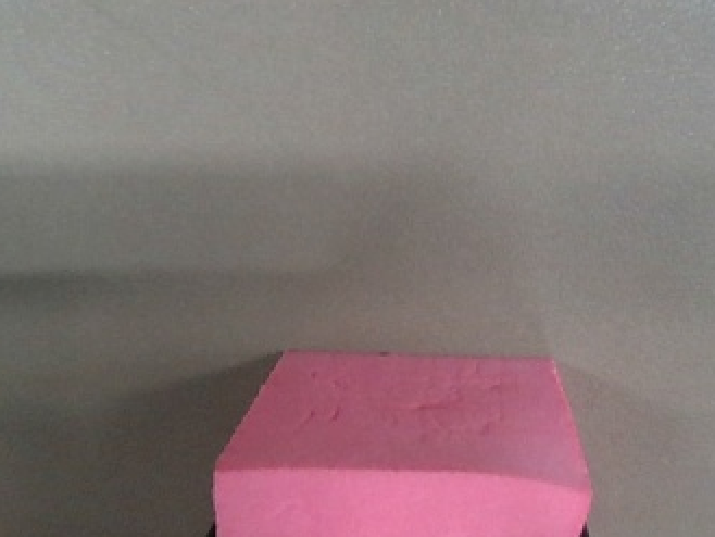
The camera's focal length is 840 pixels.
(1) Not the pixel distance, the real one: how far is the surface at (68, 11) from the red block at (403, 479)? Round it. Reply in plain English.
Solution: The straight-line distance between the surface at (68, 11) and the red block at (403, 479) is 12 cm.
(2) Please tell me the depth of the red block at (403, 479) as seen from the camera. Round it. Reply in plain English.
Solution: From the lens, the red block at (403, 479) is about 13 cm away.
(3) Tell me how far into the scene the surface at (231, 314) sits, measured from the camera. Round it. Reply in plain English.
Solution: The camera sees the surface at (231, 314) at a depth of 19 cm.
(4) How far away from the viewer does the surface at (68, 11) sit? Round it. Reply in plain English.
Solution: Along the camera's viewing axis, the surface at (68, 11) is 18 cm out.
